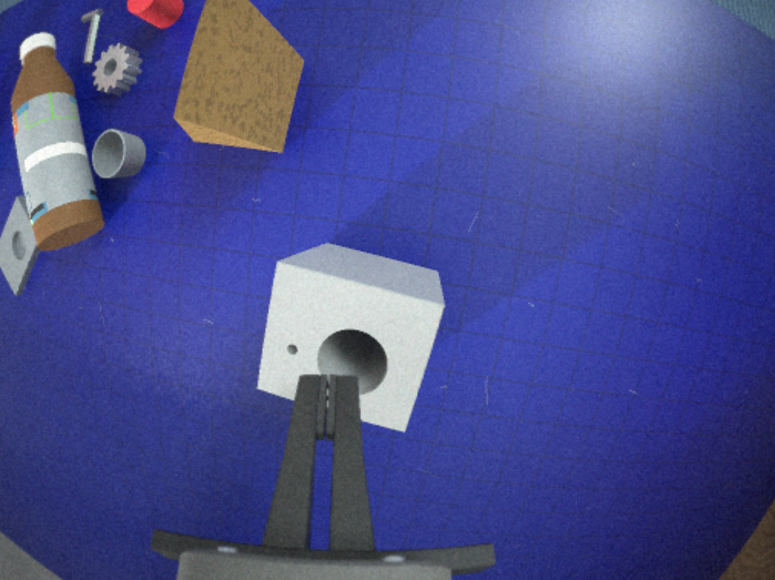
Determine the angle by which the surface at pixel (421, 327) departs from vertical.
90 degrees
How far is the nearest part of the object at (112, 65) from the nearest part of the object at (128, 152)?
3 cm
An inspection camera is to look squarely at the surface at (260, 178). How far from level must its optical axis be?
90 degrees
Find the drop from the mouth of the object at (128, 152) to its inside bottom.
2 cm
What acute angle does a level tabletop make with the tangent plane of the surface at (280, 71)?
90 degrees
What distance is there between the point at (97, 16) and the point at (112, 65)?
6 cm
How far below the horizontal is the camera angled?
77 degrees
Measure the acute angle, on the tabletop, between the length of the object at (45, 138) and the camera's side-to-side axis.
71 degrees
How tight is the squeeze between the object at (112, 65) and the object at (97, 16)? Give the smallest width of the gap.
2 cm
